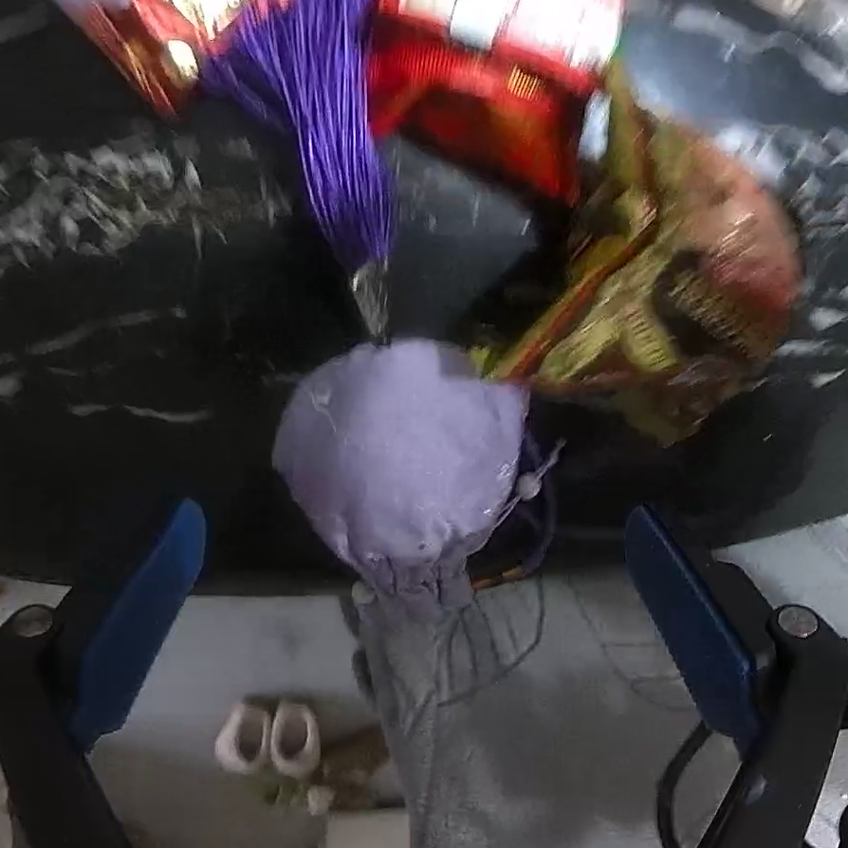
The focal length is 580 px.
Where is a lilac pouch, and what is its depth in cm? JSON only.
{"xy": [393, 449], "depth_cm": 12.9}
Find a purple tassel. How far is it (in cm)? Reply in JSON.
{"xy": [293, 63], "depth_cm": 11.3}
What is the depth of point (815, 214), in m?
0.161
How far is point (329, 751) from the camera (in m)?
1.033
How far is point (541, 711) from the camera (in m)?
0.154
